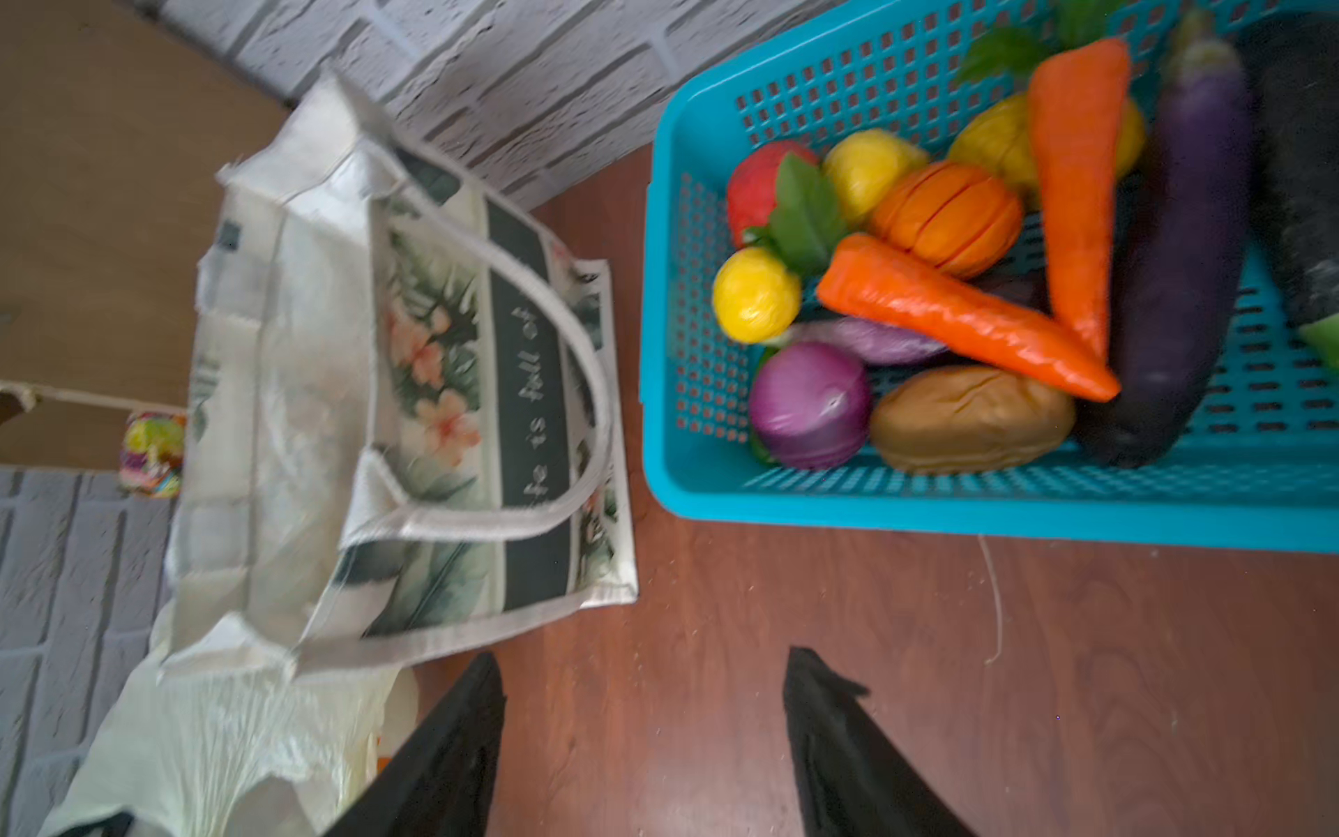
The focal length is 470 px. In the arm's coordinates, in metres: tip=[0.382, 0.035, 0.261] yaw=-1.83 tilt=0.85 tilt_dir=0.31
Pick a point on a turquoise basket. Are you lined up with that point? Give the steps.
Turquoise basket: pixel (942, 515)
Where the gripper would land if lowered vertically: (842, 566)
Offset right in the image ≈ 0.058 m
Offset up in the image ≈ 0.030 m
Image right, in the arm's axes = (cos(yaw), sin(yaw)) = (cos(-1.83), sin(-1.83)) = (-0.256, -0.967)
Image up, in the arm's axes = (-sin(yaw), cos(yaw)) = (0.967, -0.256)
Move = offset right × image right + offset up × image up = 0.058 × (-0.256, -0.967) + 0.030 × (0.967, -0.256) = (0.014, -0.064) m
Goal = tip + move = (0.382, 0.035) + (0.014, -0.064) = (0.396, -0.029) m
Distance to move = √(0.014² + (-0.064)²) = 0.066 m
Lined up (within 0.02 m)? 0.066 ≥ 0.02, so no
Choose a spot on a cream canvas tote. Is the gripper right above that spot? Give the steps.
Cream canvas tote: pixel (326, 363)
Where the gripper would land if lowered vertically: (842, 566)
Offset right in the image ≈ -0.285 m
Offset up in the image ≈ 0.127 m
Image right, in the arm's axes = (cos(yaw), sin(yaw)) = (cos(-1.83), sin(-1.83)) = (-0.256, -0.967)
Image up, in the arm's axes = (-sin(yaw), cos(yaw)) = (0.967, -0.256)
Move = offset right × image right + offset up × image up = -0.285 × (-0.256, -0.967) + 0.127 × (0.967, -0.256) = (0.196, 0.243) m
Goal = tip + move = (0.382, 0.035) + (0.196, 0.243) = (0.578, 0.278) m
Distance to move = √(0.196² + 0.243²) = 0.312 m
Lined up (within 0.02 m)? 0.312 ≥ 0.02, so no
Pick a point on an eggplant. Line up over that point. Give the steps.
Eggplant: pixel (1174, 290)
Where the gripper would land if lowered vertically: (842, 566)
Offset right in the image ≈ 0.156 m
Offset up in the image ≈ 0.119 m
Image right, in the arm's axes = (cos(yaw), sin(yaw)) = (cos(-1.83), sin(-1.83)) = (-0.256, -0.967)
Image up, in the arm's axes = (-sin(yaw), cos(yaw)) = (0.967, -0.256)
Move = offset right × image right + offset up × image up = 0.156 × (-0.256, -0.967) + 0.119 × (0.967, -0.256) = (0.075, -0.181) m
Goal = tip + move = (0.382, 0.035) + (0.075, -0.181) = (0.457, -0.146) m
Distance to move = √(0.075² + (-0.181)²) = 0.196 m
Lined up to begin with (within 0.02 m)? 0.196 ≥ 0.02, so no
